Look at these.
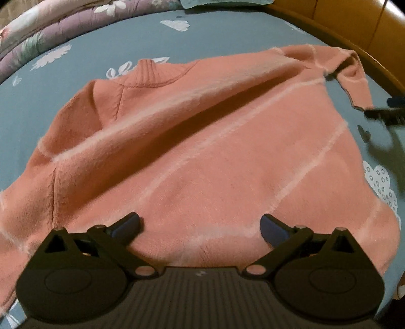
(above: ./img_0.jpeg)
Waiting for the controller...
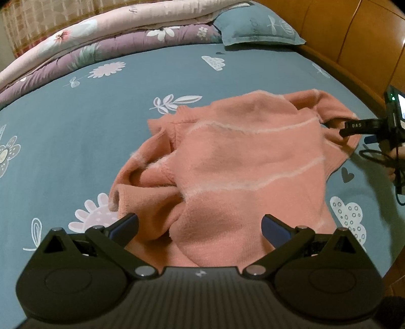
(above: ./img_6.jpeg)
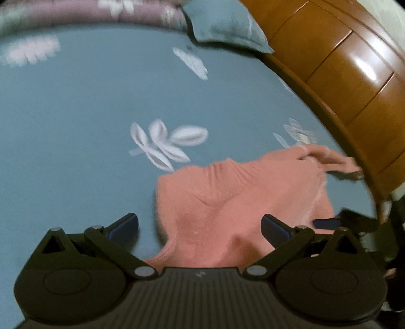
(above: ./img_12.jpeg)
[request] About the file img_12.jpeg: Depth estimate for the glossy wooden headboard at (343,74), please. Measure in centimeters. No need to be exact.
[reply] The estimated depth of the glossy wooden headboard at (343,74) from the camera is 56 cm.
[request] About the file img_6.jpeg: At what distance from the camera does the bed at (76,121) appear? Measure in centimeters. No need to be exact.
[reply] The distance from the camera to the bed at (76,121) is 39 cm.
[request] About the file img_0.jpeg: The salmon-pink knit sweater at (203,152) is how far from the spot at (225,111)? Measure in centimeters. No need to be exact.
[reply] The distance separating the spot at (225,111) and the salmon-pink knit sweater at (203,152) is roughly 6 cm.
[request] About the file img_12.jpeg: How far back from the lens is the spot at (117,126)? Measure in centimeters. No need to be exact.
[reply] The estimated depth of the spot at (117,126) from the camera is 22 cm.
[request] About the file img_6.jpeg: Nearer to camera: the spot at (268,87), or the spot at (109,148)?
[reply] The nearer to the camera, of the spot at (268,87) and the spot at (109,148), is the spot at (109,148).
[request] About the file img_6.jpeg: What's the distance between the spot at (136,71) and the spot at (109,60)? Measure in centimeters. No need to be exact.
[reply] The spot at (109,60) lies at a distance from the spot at (136,71) of about 25 cm.
